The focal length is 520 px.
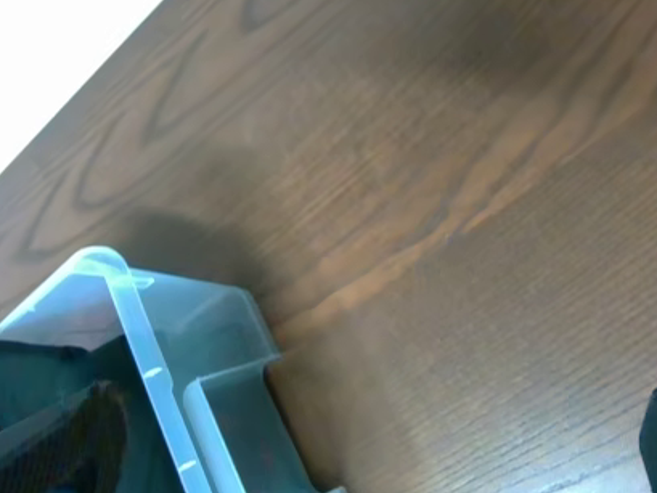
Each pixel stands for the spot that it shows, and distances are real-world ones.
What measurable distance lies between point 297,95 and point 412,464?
0.923ft

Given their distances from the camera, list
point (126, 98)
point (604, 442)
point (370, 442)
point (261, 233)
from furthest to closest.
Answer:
1. point (126, 98)
2. point (261, 233)
3. point (370, 442)
4. point (604, 442)

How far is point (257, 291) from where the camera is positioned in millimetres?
413

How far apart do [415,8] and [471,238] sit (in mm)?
171

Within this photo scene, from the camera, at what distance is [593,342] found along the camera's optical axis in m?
0.29

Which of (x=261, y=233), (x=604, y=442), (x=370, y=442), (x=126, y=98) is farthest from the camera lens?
(x=126, y=98)

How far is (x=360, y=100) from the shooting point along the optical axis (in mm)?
381

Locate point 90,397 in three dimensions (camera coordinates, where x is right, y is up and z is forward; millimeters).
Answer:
(-40, -26, 93)

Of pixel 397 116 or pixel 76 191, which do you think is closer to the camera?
pixel 397 116

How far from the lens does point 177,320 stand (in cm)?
33.0

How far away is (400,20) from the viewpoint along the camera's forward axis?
0.37m

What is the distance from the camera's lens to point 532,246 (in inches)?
12.32

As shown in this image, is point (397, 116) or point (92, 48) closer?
point (397, 116)

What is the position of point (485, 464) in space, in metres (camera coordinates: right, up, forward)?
(0.099, -0.136, 0.318)

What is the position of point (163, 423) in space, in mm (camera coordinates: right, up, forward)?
(-81, -88, 270)

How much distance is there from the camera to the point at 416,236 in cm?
35.1

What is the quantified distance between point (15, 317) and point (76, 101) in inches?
11.11

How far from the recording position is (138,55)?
0.50 meters

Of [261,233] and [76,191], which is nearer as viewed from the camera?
[261,233]

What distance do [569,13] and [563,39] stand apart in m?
0.02

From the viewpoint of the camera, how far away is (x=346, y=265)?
14.83 inches

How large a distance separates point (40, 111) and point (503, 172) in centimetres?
46.4

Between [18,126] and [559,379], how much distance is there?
549 mm
